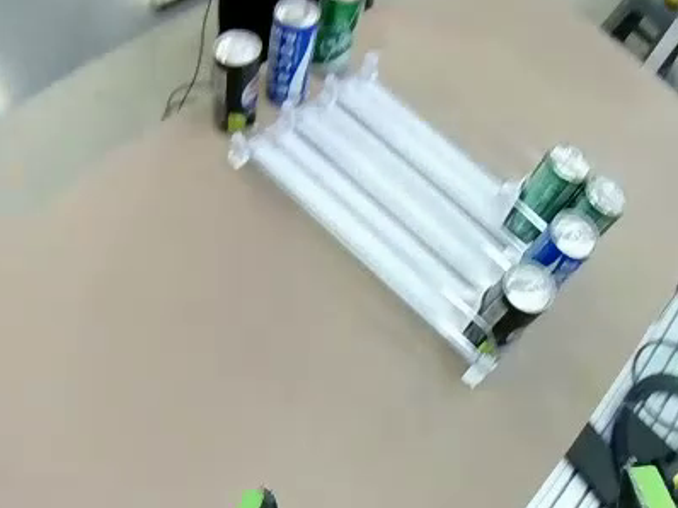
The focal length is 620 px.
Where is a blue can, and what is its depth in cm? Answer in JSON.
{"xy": [563, 248], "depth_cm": 56.9}
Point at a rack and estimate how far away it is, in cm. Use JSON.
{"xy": [411, 205], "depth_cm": 71.0}
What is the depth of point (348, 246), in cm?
66.7
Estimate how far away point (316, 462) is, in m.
0.564
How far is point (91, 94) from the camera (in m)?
1.720
